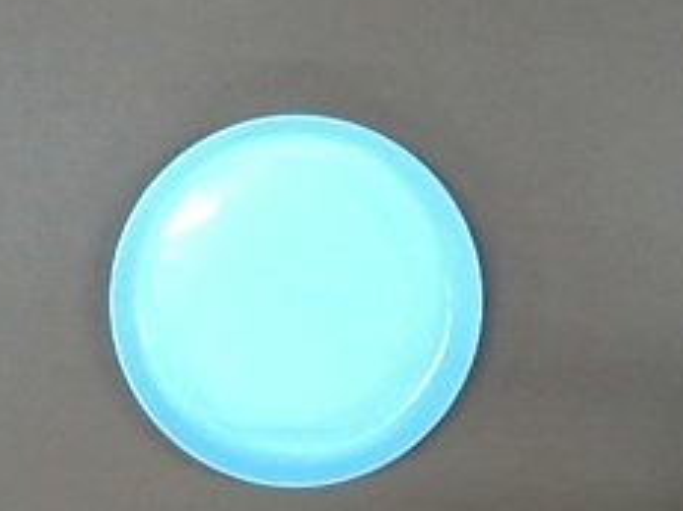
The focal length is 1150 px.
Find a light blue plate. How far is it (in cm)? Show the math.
Location: (294, 305)
Edge pixels: (110, 302), (483, 302)
Span in pixels = 483 - 110 = 373 px
True span ≈ 18.7 cm
Depth = focal length · true span / span in pixels = 1150 · 18.7 / 373 = 57.7 cm
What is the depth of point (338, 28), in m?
0.58
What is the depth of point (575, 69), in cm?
57.8
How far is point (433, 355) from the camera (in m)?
0.58
